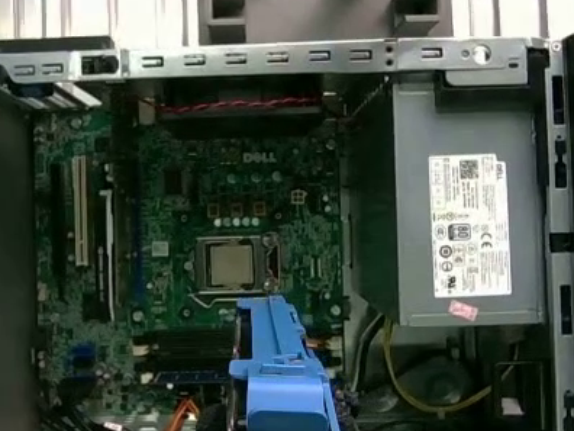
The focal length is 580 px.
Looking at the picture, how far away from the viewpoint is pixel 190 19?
46.4 cm

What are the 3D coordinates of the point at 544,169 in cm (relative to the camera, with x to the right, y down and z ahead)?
(13.8, -2.5, 32.0)

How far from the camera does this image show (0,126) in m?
0.36

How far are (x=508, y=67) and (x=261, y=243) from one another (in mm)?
219

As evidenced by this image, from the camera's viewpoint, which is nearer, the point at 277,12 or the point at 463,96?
the point at 463,96

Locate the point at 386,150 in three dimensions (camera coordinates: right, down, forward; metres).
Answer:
(0.057, -0.038, 0.340)

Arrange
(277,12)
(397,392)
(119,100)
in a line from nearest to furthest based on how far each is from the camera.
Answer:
1. (119,100)
2. (397,392)
3. (277,12)

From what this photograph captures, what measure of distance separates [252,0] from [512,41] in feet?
0.74

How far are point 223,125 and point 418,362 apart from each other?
0.25m

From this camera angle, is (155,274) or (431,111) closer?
(431,111)

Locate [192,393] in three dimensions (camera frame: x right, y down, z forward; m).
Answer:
(-0.073, 0.137, 0.440)

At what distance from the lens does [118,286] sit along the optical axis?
1.241 feet

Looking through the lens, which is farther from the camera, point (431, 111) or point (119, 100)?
point (119, 100)

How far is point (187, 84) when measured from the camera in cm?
30.5

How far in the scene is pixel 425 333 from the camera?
47.5cm

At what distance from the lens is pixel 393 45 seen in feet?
1.01

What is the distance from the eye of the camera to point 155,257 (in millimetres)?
449

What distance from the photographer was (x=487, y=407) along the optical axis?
436 mm

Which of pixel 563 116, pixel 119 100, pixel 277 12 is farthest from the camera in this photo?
pixel 277 12

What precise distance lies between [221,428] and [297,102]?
0.21 m

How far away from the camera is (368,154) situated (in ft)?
1.27

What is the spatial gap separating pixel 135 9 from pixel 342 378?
34.1cm

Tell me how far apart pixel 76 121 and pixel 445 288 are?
0.999 ft
